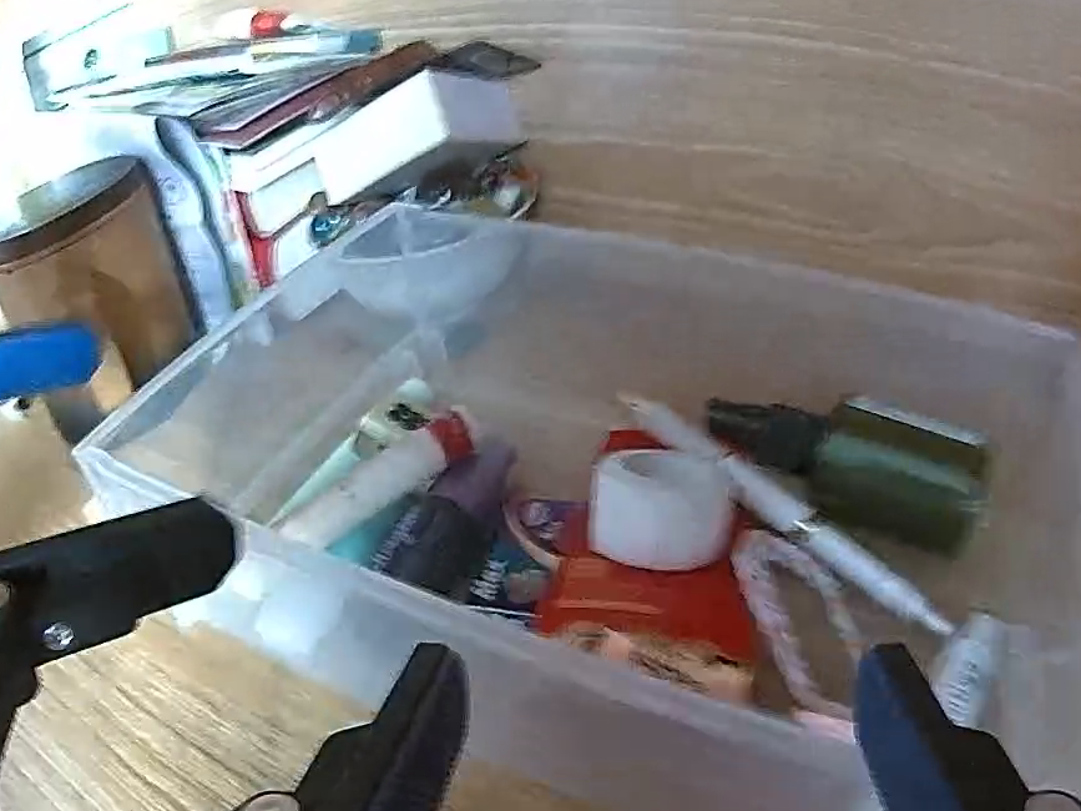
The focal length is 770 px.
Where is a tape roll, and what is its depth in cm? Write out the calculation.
Pixel: (658, 512)
Edges: (591, 503), (732, 517)
Size in pixels = sqrt((732 - 591)^2 + (517 - 503)^2) = 142 px
Physical size: about 4.0 cm
Distance from the camera = focal length * physical size / size in pixels = 770 * 4.0 / 142 = 21.7 cm
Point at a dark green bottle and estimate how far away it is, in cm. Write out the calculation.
Pixel: (894, 472)
Edges: (828, 516), (862, 398)
Size in pixels = sqrt((862 - 828)^2 + (516 - 398)^2) = 123 px
Physical size: about 3.8 cm
Distance from the camera = focal length * physical size / size in pixels = 770 * 3.8 / 123 = 23.8 cm
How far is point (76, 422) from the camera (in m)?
0.278
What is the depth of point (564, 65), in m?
0.324
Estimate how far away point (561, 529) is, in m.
0.241
